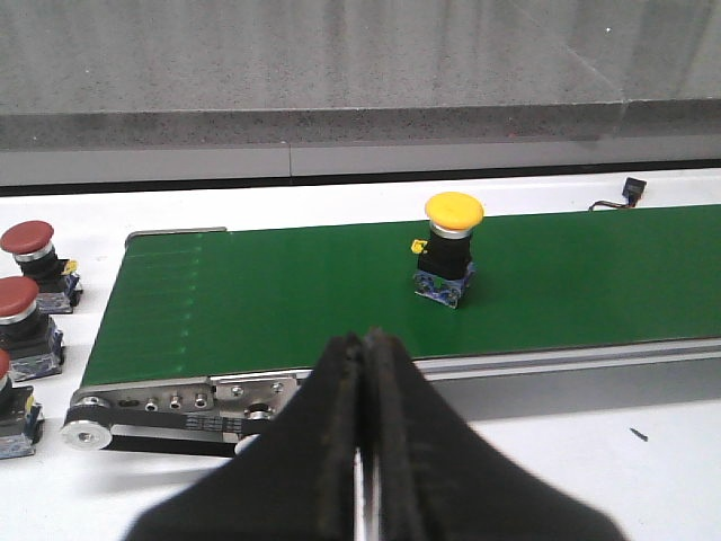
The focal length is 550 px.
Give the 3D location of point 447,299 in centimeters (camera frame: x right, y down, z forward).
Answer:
(6.0, 3.7, 38.6)

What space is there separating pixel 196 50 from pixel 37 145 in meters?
0.23

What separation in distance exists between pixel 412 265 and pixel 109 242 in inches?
12.22

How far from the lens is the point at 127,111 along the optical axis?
1.825ft

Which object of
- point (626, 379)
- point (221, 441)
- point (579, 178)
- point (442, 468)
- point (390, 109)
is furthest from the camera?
point (579, 178)

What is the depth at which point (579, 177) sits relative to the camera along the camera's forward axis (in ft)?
2.18

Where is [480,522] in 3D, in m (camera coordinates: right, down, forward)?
(0.012, 0.027, 0.054)

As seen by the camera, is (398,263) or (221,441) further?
(398,263)

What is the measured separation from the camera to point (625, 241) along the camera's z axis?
1.478ft

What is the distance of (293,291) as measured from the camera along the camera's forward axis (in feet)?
1.31

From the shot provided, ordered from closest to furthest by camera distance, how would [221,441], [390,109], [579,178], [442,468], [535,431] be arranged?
[442,468], [221,441], [535,431], [390,109], [579,178]

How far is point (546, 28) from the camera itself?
82.6 cm

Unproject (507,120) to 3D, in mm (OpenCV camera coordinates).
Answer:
(160, -138, 608)

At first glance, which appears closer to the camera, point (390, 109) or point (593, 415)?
point (593, 415)

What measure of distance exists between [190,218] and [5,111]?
0.20 meters

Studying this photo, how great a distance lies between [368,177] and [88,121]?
0.30 metres

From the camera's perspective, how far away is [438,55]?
0.72 m

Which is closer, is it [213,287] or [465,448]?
[465,448]

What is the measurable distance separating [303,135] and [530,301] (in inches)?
12.31

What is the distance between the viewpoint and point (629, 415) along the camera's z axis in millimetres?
405

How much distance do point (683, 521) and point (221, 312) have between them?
323 mm

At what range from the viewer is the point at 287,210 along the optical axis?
596 mm

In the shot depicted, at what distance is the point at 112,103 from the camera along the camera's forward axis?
0.57 metres
